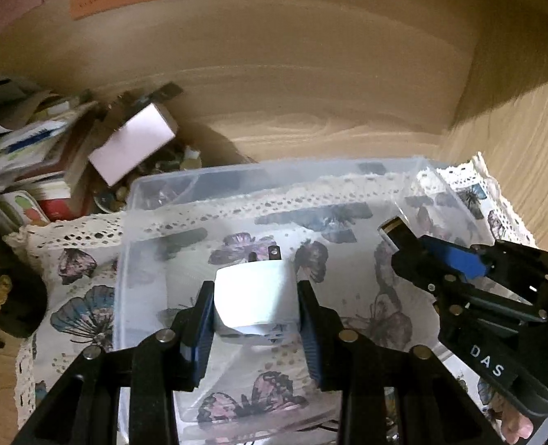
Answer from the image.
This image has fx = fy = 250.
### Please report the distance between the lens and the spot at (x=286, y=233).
23.1 cm

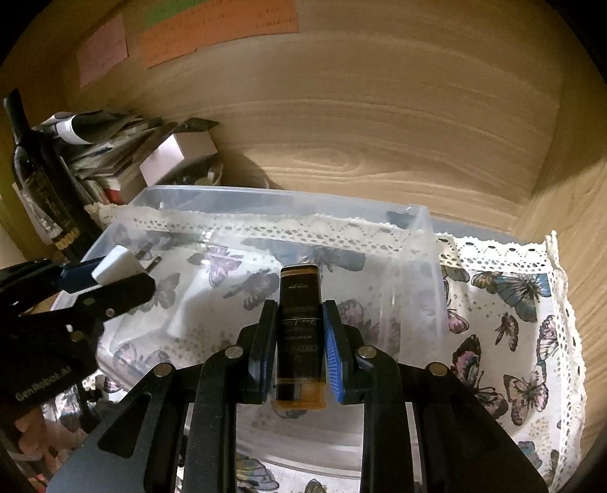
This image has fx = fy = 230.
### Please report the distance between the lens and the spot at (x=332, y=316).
10.2 cm

